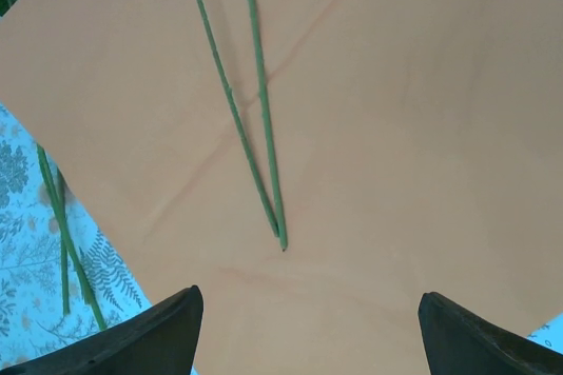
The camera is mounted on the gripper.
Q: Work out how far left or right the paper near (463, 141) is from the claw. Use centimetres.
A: Right: 10.3 cm.
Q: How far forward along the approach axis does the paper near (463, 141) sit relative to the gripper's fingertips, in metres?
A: Approx. 0.157 m.
